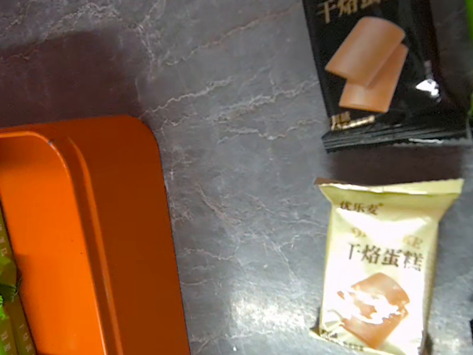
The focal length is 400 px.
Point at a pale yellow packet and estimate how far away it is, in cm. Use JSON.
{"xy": [383, 219], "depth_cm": 16.1}
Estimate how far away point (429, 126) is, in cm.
15.3
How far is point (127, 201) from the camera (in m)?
0.190
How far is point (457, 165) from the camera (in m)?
0.159
